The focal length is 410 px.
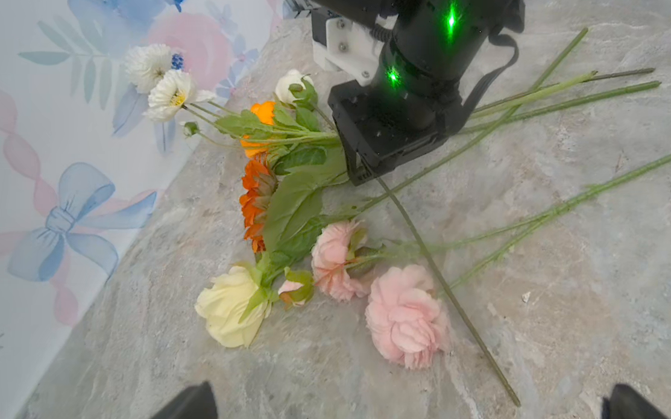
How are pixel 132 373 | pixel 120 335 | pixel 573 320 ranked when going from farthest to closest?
pixel 120 335
pixel 132 373
pixel 573 320

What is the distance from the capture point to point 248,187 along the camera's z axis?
0.446 metres

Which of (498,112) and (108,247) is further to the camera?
(108,247)

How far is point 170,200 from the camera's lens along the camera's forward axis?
0.629 metres

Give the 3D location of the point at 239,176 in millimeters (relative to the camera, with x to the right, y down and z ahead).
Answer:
(-125, -44, 583)

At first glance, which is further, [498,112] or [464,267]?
[498,112]

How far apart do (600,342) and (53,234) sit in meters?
0.621

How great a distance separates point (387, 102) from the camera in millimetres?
290

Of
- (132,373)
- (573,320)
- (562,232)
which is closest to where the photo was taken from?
(573,320)

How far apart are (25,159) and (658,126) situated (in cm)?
68.8

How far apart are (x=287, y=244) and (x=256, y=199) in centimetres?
6.1

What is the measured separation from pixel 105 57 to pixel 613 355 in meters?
0.656

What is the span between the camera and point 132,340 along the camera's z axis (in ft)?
1.719

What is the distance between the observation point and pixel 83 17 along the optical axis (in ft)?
1.834

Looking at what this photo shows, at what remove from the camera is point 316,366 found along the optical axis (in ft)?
1.275

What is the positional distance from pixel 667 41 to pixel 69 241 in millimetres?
740

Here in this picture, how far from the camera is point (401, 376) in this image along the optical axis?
344 millimetres

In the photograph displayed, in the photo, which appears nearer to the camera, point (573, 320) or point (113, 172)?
point (573, 320)

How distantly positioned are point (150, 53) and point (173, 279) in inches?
10.69

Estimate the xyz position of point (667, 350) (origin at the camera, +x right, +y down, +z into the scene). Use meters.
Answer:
(0.231, 0.093, 0.254)

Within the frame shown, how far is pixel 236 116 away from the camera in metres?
0.530

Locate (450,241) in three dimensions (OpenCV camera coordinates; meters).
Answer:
(0.111, 0.028, 0.376)

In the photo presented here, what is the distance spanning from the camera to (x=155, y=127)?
648 millimetres
